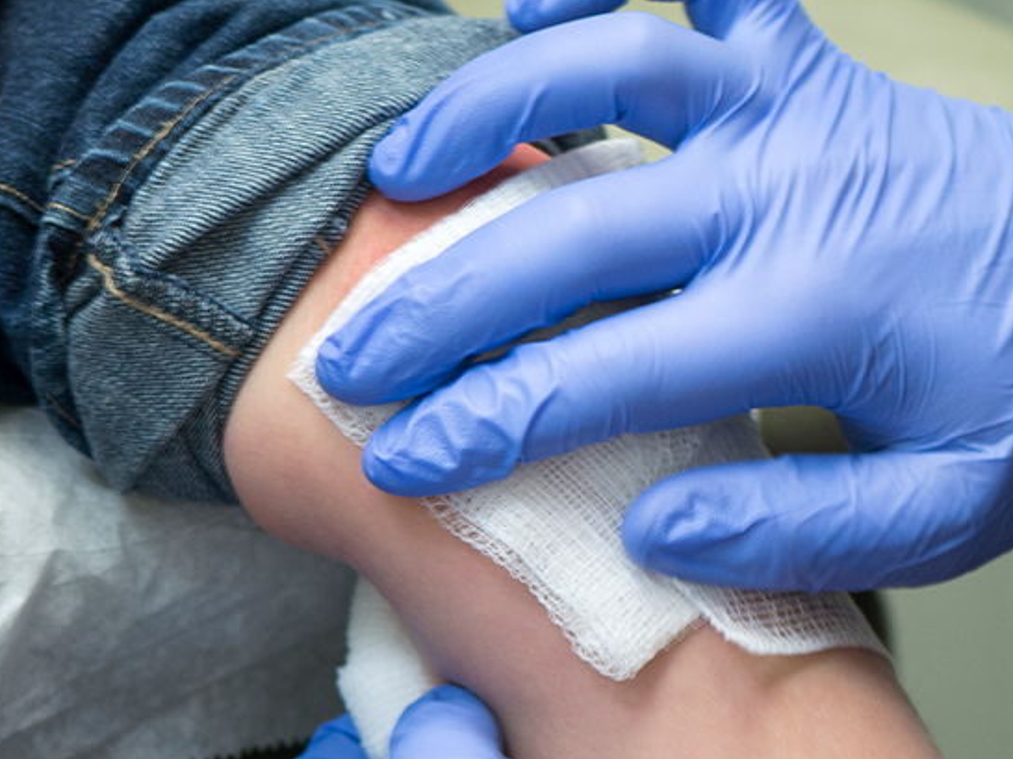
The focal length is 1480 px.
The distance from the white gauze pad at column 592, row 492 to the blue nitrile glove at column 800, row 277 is 6 cm.
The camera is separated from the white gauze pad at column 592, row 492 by 31 cm.
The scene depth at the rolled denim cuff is 30 cm.
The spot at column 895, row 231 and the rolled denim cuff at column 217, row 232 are 14 cm apart.
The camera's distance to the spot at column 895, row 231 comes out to 33 cm.
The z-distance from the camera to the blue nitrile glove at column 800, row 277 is 32 cm.
